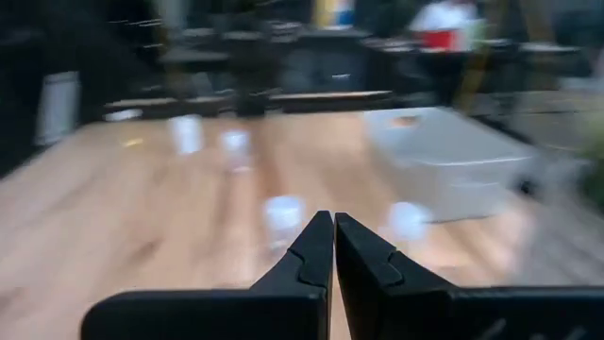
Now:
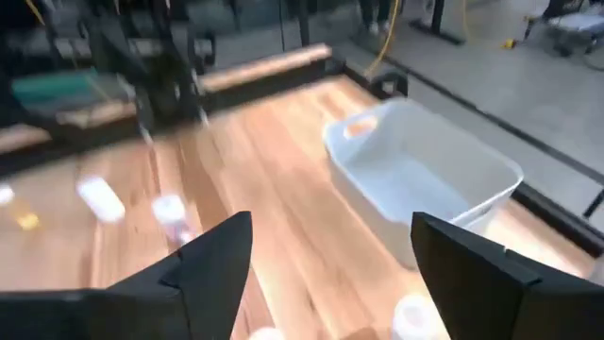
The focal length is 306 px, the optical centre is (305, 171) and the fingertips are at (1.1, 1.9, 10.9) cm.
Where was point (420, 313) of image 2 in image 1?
[410, 209]
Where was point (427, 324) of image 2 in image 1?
[412, 214]
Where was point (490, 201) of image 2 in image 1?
[484, 162]
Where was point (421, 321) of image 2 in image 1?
[410, 212]
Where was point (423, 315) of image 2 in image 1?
[411, 211]
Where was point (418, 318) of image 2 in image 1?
[406, 210]
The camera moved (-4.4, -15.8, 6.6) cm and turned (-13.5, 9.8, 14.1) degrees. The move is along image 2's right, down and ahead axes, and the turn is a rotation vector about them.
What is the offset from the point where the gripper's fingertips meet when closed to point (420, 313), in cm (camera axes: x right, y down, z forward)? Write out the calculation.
Match in image 1: (410, 209)
Lens distortion: small
Without the rotation = (410, 209) rotated by (13.5, -9.8, -14.1) degrees = (352, 117)
Shift in y = 117 - 313 = -196 px
Pixels from centre = 117 - 171 = -54 px
Depth = (focal length * move down - pixels from centre * move ahead) / shift = (306 * (-15.8) - (-54) * 6.6) / (-196) = (-4834.8 - (-356.4)) / (-196) = -4478.4 / (-196) = 22.8 cm
Right of the camera = (x - centre x) * depth / focal length = (420 - 305) * 22.8 / 306 = 8.6 cm
Down from the camera = (y - centre y) * depth / focal length = (313 - 171) * 22.8 / 306 = 10.6 cm
Offset = (right, down, depth) - fingertips = (8.6, 10.6, 22.8) - (1.1, 1.9, 10.9) = (7.5, 8.7, 11.9) cm
Between the fingers? no
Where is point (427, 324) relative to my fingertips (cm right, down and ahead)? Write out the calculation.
Match in image 1: (412, 214)
Lens distortion: small
Without the rotation = (412, 214) rotated by (13.5, -9.8, -14.1) degrees = (355, 122)
Shift in y = 122 - 324 = -202 px
Pixels from centre = 122 - 171 = -49 px
Depth = (focal length * move down - pixels from centre * move ahead) / shift = (306 * (-15.8) - (-49) * 6.6) / (-202) = (-4834.8 - (-323.4)) / (-202) = -4511.4 / (-202) = 22.3 cm
Right of the camera ≈ 8.9 cm
Down from the camera ≈ 11.3 cm
Offset = (right, down, depth) - fingertips = (8.9, 11.3, 22.3) - (1.1, 1.9, 10.9) = (7.8, 9.4, 11.4) cm
Between the fingers? no
